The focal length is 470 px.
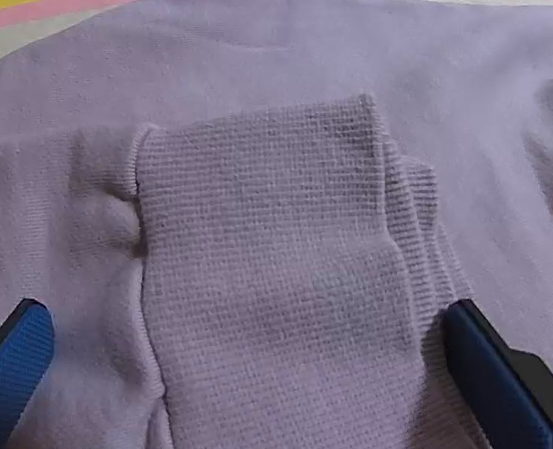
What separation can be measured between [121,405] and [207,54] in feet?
0.42

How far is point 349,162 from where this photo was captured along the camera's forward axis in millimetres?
116

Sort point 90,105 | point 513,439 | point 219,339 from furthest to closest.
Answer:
point 90,105
point 219,339
point 513,439

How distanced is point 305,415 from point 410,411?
0.02 meters

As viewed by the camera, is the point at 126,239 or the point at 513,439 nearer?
the point at 513,439

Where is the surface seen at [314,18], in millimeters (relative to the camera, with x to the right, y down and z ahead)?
(17, -90, 192)

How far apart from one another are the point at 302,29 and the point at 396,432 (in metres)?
0.16

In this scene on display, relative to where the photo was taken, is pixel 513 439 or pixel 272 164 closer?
pixel 513 439

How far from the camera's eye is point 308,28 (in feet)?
0.62

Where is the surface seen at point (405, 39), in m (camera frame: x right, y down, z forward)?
(0.058, -0.080, 0.192)

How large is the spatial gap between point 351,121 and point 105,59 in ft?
0.33

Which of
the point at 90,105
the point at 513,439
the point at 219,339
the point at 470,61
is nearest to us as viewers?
the point at 513,439

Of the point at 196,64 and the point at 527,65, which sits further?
the point at 527,65

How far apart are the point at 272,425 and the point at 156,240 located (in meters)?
0.05

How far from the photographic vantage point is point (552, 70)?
19.7 cm

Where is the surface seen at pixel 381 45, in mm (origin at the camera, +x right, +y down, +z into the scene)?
(46, -75, 187)

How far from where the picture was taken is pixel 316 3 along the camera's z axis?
0.20m

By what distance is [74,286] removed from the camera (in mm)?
111

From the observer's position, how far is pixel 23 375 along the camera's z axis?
0.09 m

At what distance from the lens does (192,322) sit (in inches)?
4.13

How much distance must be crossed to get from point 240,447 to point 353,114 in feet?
0.28

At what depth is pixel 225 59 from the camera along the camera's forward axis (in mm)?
168

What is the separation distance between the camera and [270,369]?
0.333 ft
